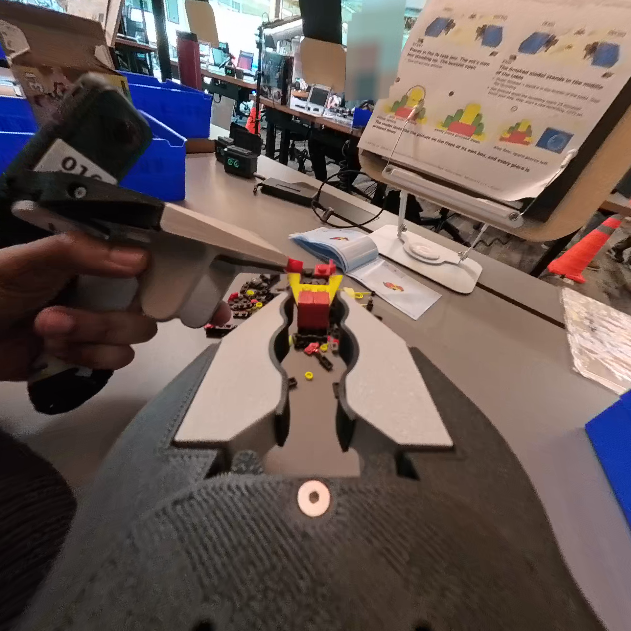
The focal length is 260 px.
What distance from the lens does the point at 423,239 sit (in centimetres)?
60.2

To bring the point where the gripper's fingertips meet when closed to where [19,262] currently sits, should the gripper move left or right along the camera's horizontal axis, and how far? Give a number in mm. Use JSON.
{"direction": "left", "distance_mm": 138}

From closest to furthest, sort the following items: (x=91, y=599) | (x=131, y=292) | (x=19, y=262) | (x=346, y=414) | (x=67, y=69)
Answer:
(x=91, y=599) → (x=346, y=414) → (x=19, y=262) → (x=131, y=292) → (x=67, y=69)

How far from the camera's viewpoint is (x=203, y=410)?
0.071m

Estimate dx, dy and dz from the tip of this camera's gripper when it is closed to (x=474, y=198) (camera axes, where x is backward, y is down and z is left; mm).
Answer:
(-234, -157, -232)

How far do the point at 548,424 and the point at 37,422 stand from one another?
0.469m

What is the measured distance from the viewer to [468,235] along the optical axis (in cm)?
280.4

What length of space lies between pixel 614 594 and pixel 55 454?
0.404 metres

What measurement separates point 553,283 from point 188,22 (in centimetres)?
368.6

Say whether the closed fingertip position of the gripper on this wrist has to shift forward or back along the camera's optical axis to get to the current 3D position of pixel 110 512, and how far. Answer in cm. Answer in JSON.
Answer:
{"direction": "back", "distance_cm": 10.1}

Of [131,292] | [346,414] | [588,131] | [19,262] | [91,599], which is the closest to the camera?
[91,599]

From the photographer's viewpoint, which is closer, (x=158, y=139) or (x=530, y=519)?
(x=530, y=519)

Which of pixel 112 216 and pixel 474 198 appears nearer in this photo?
pixel 112 216

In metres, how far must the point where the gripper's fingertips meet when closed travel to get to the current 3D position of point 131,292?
0.111

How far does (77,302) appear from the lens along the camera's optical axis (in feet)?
0.489

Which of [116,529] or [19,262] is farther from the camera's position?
[19,262]

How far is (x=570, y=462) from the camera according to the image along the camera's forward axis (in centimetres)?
25.8

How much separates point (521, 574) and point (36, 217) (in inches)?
8.93

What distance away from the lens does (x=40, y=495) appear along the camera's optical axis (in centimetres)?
12.8

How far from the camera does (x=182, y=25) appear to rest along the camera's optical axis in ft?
13.067

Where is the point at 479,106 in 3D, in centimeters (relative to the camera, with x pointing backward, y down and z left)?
(-36.6, -28.9, -22.7)

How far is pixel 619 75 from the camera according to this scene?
30.7cm

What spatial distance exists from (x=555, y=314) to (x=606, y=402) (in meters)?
0.194

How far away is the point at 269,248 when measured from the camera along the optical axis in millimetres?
140

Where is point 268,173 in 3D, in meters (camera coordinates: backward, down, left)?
(-0.737, -0.395, 0.129)

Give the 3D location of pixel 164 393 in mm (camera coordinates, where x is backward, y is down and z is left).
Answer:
(-75, 22, 43)

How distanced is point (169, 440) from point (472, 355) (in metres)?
0.372
